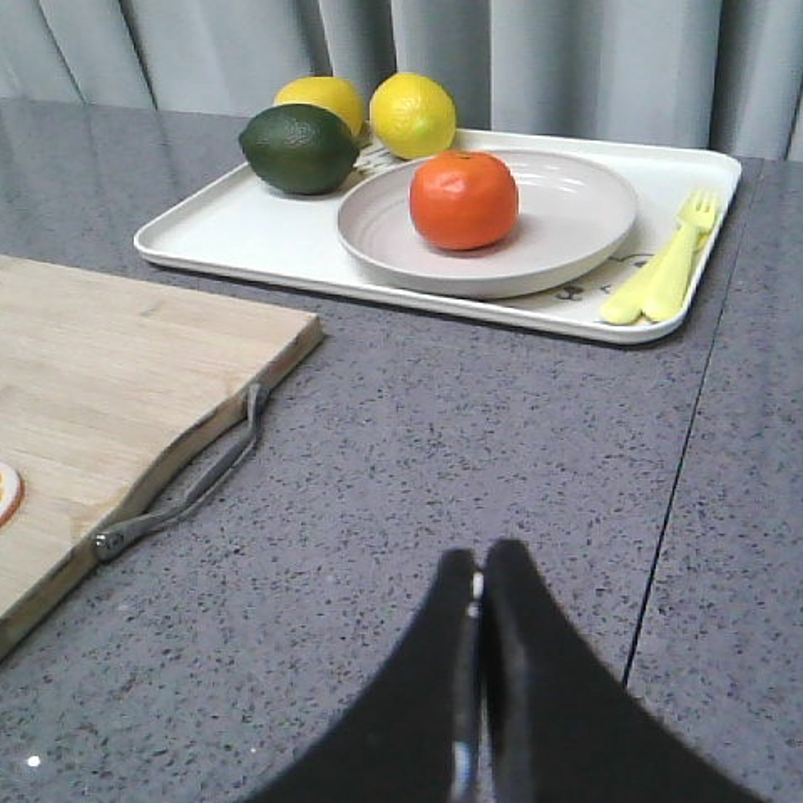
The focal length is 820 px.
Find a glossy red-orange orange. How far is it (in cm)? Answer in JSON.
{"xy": [462, 191], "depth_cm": 50.6}
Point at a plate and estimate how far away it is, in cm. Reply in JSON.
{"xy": [577, 208], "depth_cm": 58.7}
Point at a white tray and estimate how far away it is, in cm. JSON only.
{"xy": [240, 230], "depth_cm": 60.4}
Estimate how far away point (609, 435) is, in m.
0.382
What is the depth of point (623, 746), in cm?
6.7
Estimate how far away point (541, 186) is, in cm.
62.7
